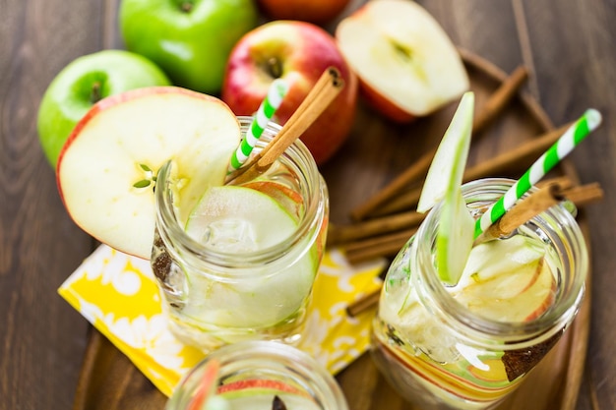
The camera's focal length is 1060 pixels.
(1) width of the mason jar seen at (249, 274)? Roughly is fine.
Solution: 8 cm
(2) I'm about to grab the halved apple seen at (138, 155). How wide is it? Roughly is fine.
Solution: 8 cm
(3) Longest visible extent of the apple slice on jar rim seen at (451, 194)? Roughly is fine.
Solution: 7 cm
